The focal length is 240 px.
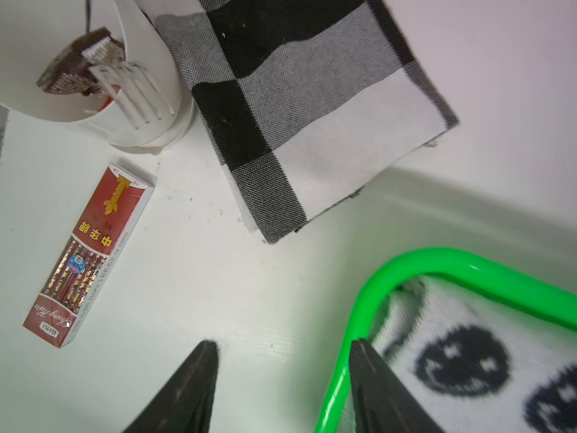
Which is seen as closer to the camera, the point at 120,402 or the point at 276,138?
the point at 276,138

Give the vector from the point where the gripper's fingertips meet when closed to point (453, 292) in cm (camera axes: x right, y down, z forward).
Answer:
(12.0, 0.2, 8.0)

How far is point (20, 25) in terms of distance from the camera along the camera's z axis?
0.592 feet

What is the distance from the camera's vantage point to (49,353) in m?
0.281

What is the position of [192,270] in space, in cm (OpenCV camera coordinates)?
(-10.8, 5.6, 27.2)

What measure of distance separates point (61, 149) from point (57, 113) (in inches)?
5.38

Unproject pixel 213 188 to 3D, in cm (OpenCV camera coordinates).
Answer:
(-8.5, -3.0, 27.1)

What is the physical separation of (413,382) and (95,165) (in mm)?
372

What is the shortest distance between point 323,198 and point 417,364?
14.7cm

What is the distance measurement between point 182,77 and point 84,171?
16.1 centimetres

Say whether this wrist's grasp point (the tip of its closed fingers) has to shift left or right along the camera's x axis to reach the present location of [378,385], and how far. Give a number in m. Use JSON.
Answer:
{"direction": "right", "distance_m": 0.027}

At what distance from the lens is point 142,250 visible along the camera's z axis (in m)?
0.274

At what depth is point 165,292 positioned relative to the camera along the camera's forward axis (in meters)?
0.273

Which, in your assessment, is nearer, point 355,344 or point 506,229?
point 355,344

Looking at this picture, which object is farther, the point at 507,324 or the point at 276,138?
the point at 276,138

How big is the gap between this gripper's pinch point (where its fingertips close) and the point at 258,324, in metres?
0.187

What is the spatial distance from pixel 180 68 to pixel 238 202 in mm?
132

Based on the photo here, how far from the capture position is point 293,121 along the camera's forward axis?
24.0cm

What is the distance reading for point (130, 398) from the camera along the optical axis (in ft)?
0.903

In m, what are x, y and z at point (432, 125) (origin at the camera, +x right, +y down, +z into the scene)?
(0.142, -0.084, 0.238)

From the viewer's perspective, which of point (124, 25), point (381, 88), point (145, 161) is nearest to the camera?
point (124, 25)

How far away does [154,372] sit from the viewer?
0.274 meters

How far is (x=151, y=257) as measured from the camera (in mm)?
274

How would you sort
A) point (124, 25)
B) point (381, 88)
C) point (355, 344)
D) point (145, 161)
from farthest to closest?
point (145, 161) → point (381, 88) → point (124, 25) → point (355, 344)

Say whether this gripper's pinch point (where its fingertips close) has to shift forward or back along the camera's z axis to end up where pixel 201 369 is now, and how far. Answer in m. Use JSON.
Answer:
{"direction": "back", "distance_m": 0.020}

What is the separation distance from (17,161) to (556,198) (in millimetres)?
611

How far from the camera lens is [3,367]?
11.08 inches
